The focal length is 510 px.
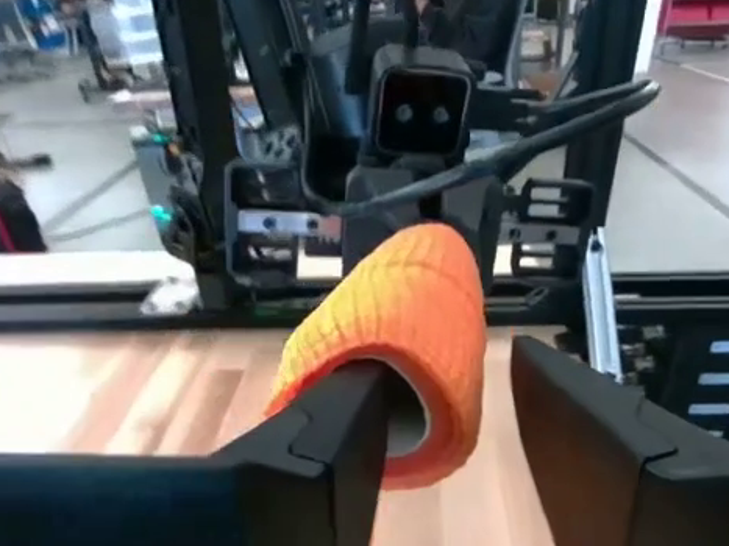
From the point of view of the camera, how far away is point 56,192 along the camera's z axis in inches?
127.73

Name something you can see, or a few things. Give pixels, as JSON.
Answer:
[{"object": "orange bandage", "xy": [398, 340]}]

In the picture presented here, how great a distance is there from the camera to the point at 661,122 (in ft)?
12.586

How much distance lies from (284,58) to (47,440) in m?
0.361

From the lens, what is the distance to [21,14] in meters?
4.544

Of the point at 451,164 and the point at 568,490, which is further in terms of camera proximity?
the point at 451,164

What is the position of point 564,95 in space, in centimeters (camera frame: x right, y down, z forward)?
(16.6, -14.7, 40.9)

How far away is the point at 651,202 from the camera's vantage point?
2586mm

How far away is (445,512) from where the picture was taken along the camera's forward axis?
340 millimetres

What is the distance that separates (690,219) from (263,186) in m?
2.725

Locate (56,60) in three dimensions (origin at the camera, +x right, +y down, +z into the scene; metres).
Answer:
(-2.836, -1.972, 4.835)

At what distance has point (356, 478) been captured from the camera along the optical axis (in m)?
0.071

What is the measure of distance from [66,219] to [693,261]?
10.355 feet

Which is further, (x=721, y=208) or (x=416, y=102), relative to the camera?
(x=721, y=208)

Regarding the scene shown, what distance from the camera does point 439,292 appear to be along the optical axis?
11.4 cm

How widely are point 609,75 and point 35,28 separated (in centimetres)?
563.2

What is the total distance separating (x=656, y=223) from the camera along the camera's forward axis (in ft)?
7.777

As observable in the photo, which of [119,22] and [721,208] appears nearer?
[721,208]
